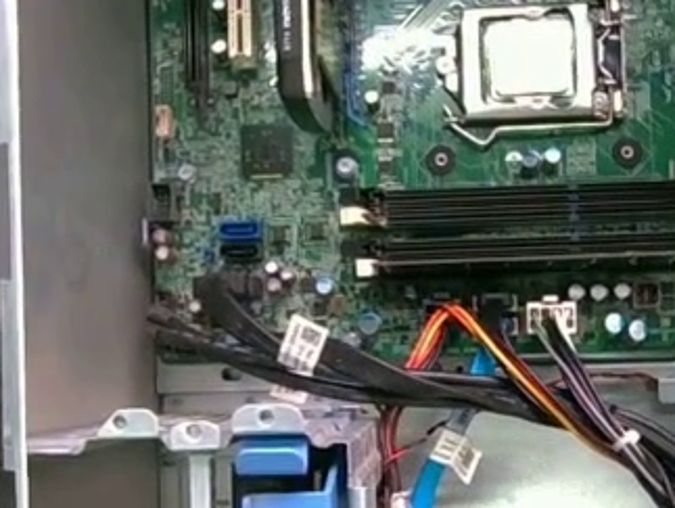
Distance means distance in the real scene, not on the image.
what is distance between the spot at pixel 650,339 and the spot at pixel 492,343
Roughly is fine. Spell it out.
eight centimetres
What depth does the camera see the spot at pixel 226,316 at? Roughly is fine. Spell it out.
twenty-nine centimetres
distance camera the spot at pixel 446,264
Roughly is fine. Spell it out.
thirty-two centimetres
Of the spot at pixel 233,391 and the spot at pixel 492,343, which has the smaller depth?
the spot at pixel 492,343
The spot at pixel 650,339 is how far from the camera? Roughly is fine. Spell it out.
thirty-two centimetres
